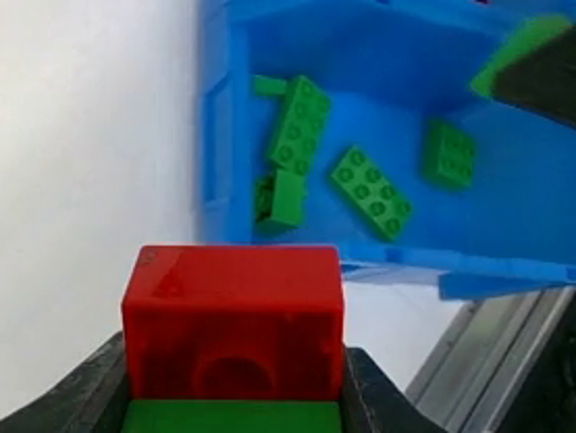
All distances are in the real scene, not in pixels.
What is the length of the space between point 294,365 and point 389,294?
436 millimetres

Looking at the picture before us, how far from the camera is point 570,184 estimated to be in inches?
20.64

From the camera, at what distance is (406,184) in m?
0.572

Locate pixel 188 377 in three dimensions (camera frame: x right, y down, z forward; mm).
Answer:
(-15, 24, 121)

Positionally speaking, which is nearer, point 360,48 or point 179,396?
point 179,396

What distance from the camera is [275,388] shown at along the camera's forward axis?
12.2cm

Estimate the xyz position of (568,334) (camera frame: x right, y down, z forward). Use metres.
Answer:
(0.211, 0.089, 0.613)

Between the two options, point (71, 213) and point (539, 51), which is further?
point (71, 213)

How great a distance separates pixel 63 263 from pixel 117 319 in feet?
0.140

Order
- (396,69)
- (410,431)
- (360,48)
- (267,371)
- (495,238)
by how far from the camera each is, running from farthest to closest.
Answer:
(495,238) > (396,69) > (360,48) > (267,371) > (410,431)

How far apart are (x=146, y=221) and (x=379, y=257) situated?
140mm

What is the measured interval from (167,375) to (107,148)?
14.14 inches

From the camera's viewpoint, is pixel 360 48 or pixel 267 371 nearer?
pixel 267 371

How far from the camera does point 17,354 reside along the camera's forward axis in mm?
414

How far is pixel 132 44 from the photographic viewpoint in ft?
1.596

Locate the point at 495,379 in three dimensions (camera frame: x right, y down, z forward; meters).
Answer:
(0.149, 0.117, 0.583)

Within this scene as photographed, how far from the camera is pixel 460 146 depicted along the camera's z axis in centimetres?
58.4

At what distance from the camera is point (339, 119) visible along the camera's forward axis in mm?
553

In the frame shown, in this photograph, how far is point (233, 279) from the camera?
12.3 cm

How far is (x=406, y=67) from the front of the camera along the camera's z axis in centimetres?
52.4

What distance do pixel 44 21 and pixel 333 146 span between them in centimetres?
19.8

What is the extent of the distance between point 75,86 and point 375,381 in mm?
381

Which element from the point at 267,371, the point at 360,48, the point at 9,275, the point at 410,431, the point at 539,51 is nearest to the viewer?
the point at 410,431
